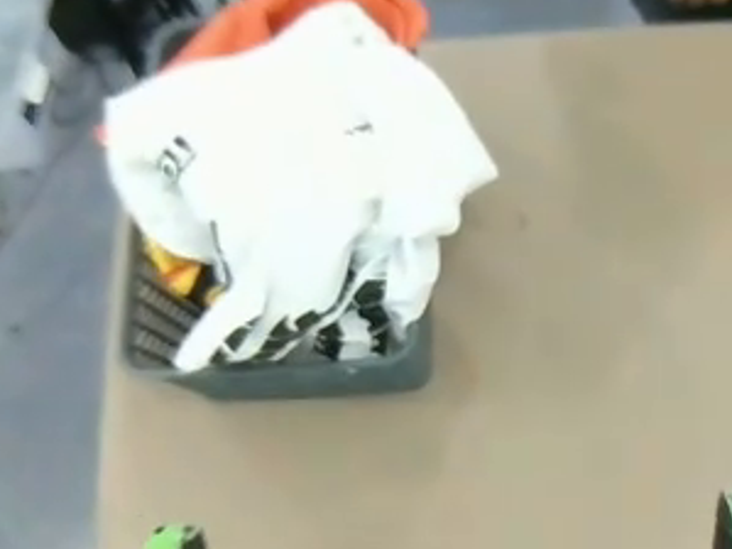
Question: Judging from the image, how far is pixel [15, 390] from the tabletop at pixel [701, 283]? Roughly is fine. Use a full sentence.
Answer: The Euclidean distance from pixel [15, 390] to the tabletop at pixel [701, 283] measures 155 cm.

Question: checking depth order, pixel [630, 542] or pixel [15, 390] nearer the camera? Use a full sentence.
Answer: For pixel [630, 542] versus pixel [15, 390], closer to the camera is pixel [630, 542].

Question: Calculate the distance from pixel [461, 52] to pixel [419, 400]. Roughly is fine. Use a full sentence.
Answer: The direct distance between pixel [461, 52] and pixel [419, 400] works out to 32 cm.

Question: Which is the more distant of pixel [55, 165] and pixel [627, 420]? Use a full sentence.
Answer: Comparing pixel [627, 420] and pixel [55, 165], the more distant object is pixel [55, 165].

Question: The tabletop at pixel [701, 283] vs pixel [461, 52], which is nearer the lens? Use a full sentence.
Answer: Comparing the tabletop at pixel [701, 283] with pixel [461, 52], the nearer to the camera is the tabletop at pixel [701, 283].

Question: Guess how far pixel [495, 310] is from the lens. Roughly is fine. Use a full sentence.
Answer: The distance between the lens and pixel [495, 310] is 71 cm.

